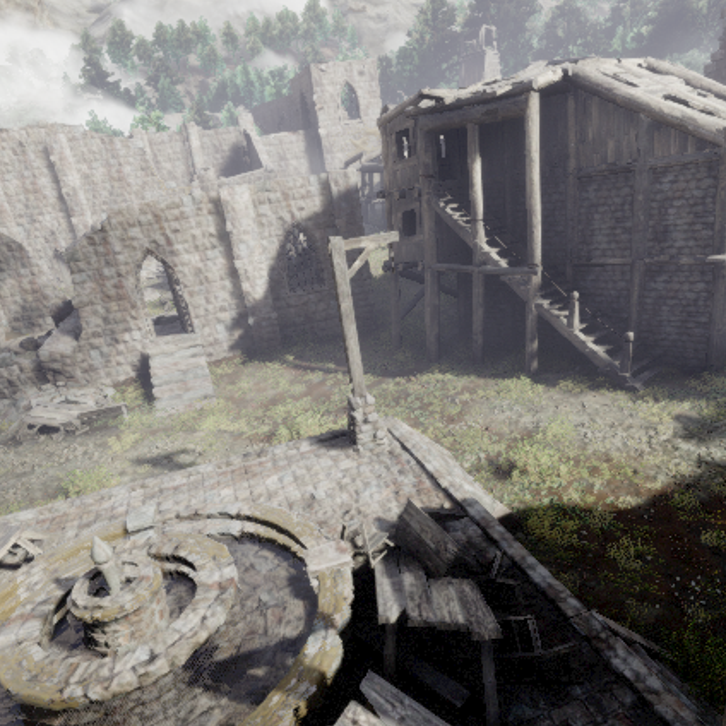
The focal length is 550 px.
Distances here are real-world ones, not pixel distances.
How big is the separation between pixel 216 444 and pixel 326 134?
126 ft

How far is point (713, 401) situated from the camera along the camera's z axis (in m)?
15.9

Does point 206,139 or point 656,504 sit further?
point 206,139

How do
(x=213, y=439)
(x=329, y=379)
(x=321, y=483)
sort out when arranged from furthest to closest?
1. (x=329, y=379)
2. (x=213, y=439)
3. (x=321, y=483)

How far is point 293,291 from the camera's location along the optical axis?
90.1 feet

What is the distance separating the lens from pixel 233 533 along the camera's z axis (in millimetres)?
9399

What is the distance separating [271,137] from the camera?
49.3m

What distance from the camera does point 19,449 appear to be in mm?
20398

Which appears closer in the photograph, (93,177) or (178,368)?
(178,368)

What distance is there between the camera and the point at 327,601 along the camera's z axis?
7080 mm

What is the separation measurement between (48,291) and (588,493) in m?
32.4

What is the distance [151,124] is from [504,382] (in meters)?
50.0

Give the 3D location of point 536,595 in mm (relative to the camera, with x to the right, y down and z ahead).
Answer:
(2555, 3420, 7619)

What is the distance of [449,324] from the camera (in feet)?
89.3

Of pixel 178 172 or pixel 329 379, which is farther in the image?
pixel 178 172

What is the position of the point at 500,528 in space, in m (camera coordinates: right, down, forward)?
(2.38, 2.87, 9.10)

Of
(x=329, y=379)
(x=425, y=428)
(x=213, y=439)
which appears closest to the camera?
(x=425, y=428)

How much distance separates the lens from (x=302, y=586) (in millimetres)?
7775

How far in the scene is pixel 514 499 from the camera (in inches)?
496

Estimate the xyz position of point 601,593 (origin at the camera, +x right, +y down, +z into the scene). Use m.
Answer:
(4.34, 4.20, 9.42)

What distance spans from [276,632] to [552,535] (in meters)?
6.43

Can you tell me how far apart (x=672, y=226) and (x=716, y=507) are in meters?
9.85

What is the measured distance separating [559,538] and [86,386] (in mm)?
22296
